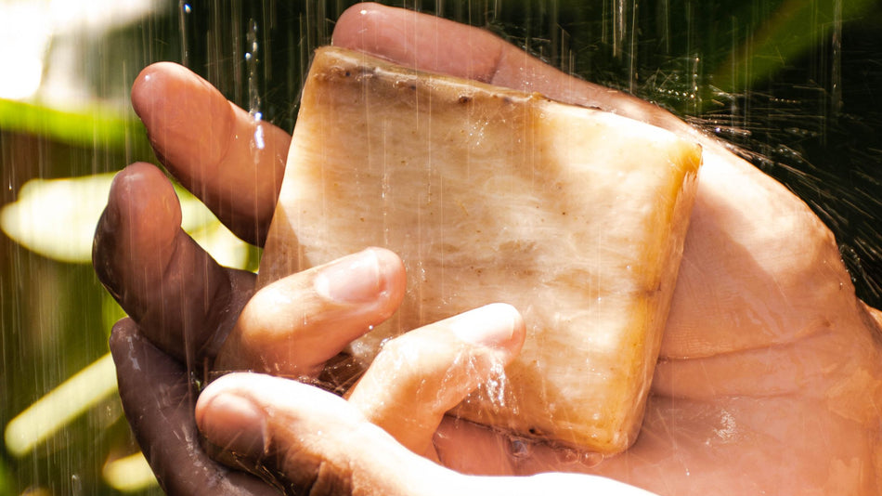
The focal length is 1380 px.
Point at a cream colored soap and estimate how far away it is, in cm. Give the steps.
Position in the image: (499, 228)
Endpoints: (303, 100), (660, 337)
Span in the image = √((660 − 303)² + (337 − 100)²) = 429 px
True span ≈ 8.3 cm
Depth = focal length × true span / span in the image = 1380 × 8.3 / 429 = 26.7 cm
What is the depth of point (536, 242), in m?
0.27
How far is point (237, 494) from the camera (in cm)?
24.7
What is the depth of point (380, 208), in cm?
26.9
